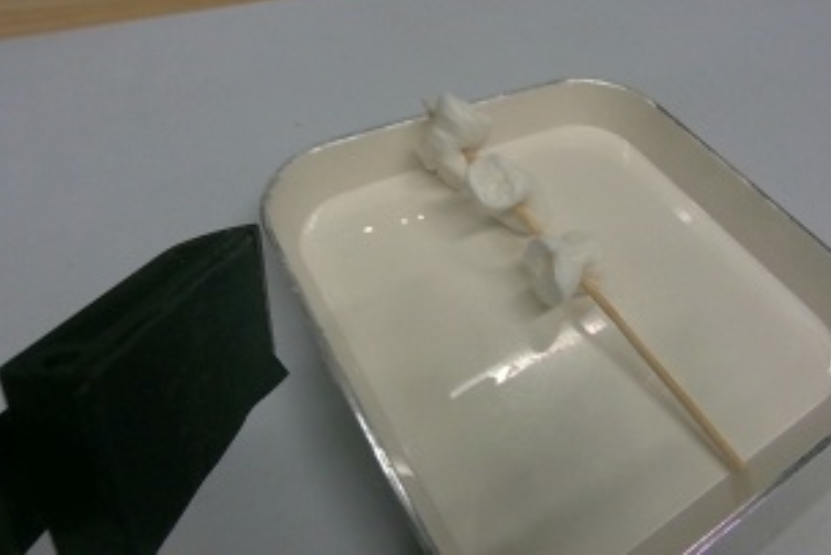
<question>Grasp planning: width of the white marshmallow located at (561, 258)?
[A] 12 mm [B] 45 mm [C] 23 mm</question>
<answer>[C] 23 mm</answer>
